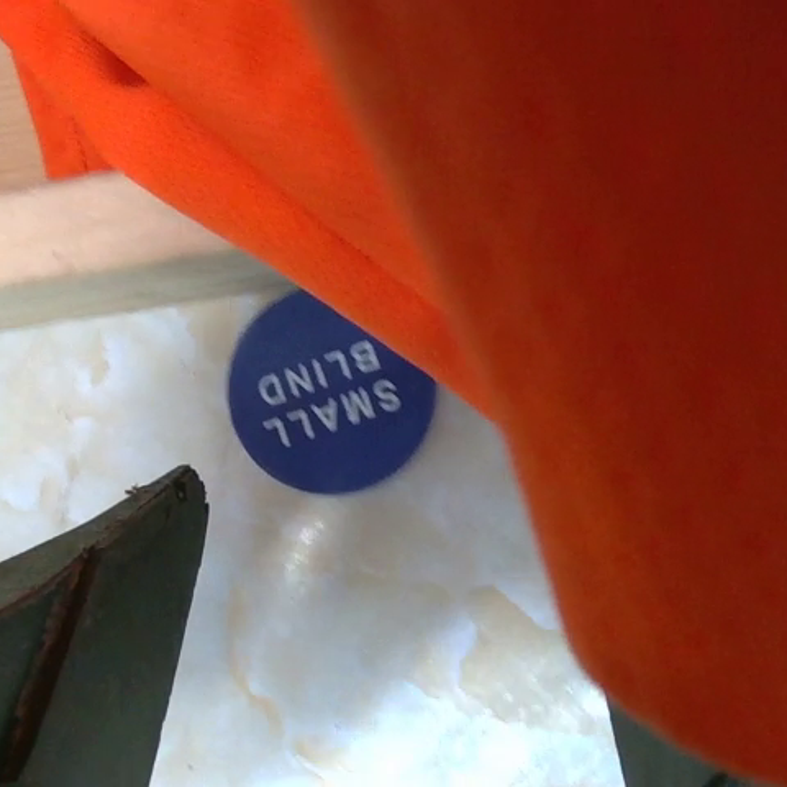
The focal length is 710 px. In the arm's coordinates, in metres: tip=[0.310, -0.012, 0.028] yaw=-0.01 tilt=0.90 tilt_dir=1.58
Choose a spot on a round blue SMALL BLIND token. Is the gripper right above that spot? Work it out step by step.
Round blue SMALL BLIND token: pixel (332, 402)
Spot straight below the gripper: (387, 479)
Offset right in the picture ~ -0.013 m
Offset up in the picture ~ 0.017 m
Picture right, in the arm's axes = (cos(yaw), sin(yaw)) = (cos(-0.01), sin(-0.01)) = (1.000, -0.010)
Picture up, in the arm's axes = (-sin(yaw), cos(yaw)) = (0.010, 1.000)
Move = offset right * picture right + offset up * picture up = -0.013 * (1.000, -0.010) + 0.017 * (0.010, 1.000) = (-0.013, 0.017) m
Target = tip + move = (0.310, -0.012) + (-0.013, 0.017) = (0.297, 0.005) m
Distance to move = sqrt((-0.013)**2 + 0.017**2) = 0.021 m
Lined up (within 0.02 m)? 0.021 >= 0.02, so no
